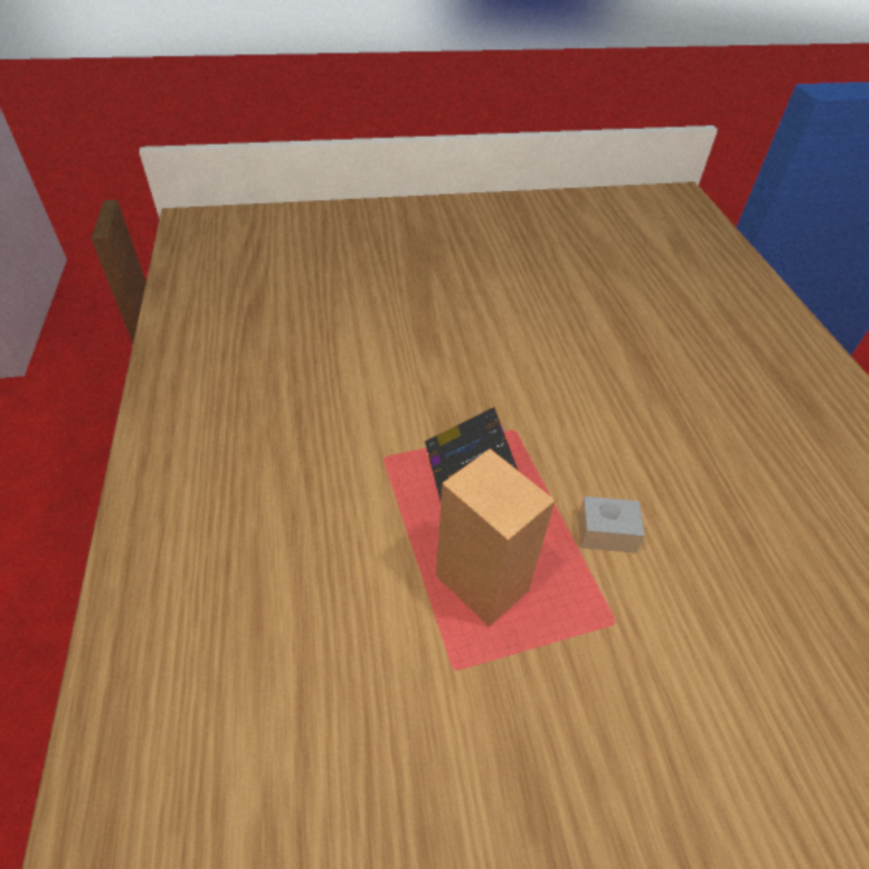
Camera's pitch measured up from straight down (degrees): 42
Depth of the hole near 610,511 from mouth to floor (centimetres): 2
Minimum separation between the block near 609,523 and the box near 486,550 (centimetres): 9
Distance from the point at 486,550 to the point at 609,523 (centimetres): 22
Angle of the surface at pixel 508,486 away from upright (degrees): 90
